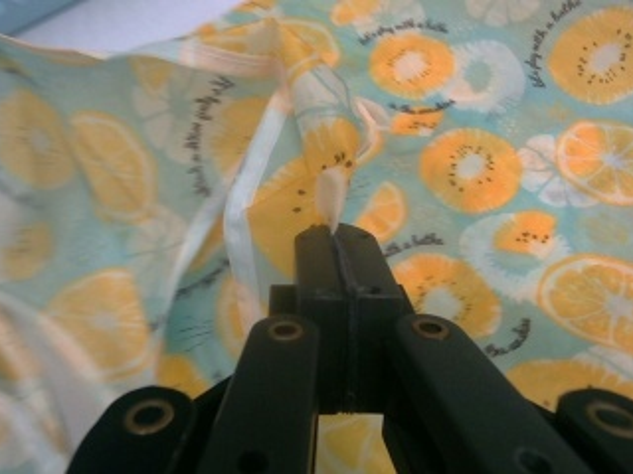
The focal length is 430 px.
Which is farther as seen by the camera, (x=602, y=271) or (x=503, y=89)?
(x=503, y=89)

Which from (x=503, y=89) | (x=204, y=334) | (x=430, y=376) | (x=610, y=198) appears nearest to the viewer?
(x=430, y=376)

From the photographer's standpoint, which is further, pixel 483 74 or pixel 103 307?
pixel 483 74

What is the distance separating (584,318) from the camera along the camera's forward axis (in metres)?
0.181

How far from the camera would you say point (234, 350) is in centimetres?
17.2

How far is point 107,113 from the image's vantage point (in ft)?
0.681

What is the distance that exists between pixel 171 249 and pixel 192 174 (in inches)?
1.54

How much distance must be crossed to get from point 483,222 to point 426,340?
0.145 meters

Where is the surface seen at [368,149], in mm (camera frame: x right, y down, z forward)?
(26, -45, 221)

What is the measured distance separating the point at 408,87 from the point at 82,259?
190mm

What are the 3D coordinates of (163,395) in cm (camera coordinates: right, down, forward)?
(-2.2, 2.3, 6.0)

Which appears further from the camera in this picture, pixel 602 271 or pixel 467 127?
pixel 467 127

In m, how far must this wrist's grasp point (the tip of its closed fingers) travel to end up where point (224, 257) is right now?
0.090

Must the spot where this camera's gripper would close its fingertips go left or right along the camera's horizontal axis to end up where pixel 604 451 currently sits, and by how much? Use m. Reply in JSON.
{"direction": "right", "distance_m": 0.032}

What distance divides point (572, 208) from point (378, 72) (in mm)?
121

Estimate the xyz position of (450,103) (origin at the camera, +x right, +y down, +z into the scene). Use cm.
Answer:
(7.0, -7.1, 23.1)

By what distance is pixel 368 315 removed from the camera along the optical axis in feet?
0.262

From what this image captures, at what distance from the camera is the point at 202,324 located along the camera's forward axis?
0.588ft

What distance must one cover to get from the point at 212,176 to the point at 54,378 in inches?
4.42

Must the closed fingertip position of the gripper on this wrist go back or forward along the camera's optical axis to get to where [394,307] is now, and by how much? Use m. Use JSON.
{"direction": "back", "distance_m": 0.032}

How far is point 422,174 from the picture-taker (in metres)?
0.212

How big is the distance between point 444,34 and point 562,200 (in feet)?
0.381

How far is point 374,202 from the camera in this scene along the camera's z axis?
207 millimetres

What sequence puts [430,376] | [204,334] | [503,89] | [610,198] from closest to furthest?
[430,376], [204,334], [610,198], [503,89]

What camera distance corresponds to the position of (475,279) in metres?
0.190

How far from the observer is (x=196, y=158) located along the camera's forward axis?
0.211 meters

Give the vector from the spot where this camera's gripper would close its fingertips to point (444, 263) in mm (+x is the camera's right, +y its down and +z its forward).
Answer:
(54, 5, 80)
